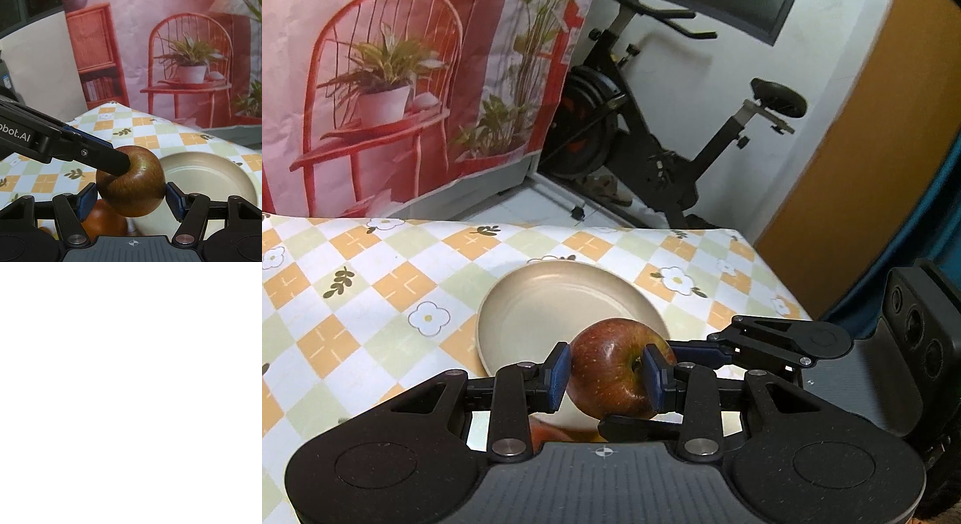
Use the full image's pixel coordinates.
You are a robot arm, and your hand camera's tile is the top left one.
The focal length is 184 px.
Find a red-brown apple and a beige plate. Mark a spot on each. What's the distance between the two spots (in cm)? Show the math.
Red-brown apple: pixel (140, 184), depth ≈ 12.5 cm
Beige plate: pixel (211, 174), depth ≈ 29.4 cm
Difference across the image ≈ 13.5 cm
Depth difference = 29.4 - 12.5 = 16.9 cm
Distance = √(difference across the image² + depth difference²) = √(13.5² + 16.9²) = 21.6 cm
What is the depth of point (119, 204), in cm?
12.9
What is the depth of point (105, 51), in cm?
73.5
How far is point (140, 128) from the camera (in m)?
0.48
